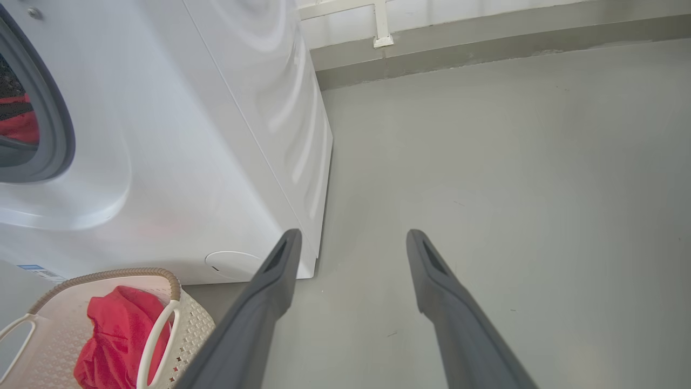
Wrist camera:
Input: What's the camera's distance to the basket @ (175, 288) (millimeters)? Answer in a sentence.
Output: The estimated depth of the basket @ (175, 288) from the camera is 338 mm.
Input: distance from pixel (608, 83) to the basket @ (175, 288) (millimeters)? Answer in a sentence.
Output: The vector from pixel (608, 83) to the basket @ (175, 288) has a length of 986 mm.
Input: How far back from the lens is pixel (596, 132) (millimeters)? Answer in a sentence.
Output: The distance from the camera to pixel (596, 132) is 524 mm.
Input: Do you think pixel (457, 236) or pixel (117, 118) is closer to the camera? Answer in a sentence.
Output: Of pixel (457, 236) and pixel (117, 118), the camera is closer to pixel (117, 118).
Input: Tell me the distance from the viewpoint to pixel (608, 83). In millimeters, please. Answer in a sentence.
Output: From where the picture was taken, pixel (608, 83) is about 615 mm away.
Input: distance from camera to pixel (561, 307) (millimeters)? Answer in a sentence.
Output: From the viewpoint of this photo, pixel (561, 307) is 340 mm away.
